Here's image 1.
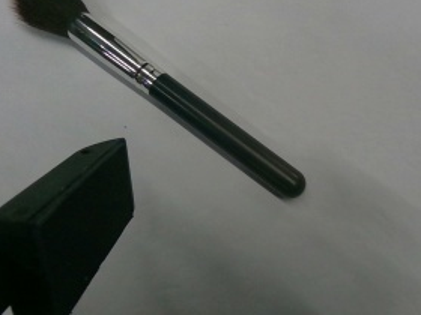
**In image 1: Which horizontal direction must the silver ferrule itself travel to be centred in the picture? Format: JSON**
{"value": "right"}

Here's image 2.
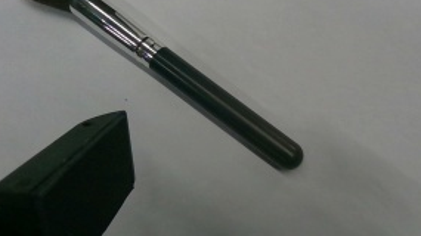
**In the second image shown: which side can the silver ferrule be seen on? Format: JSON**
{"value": "left"}

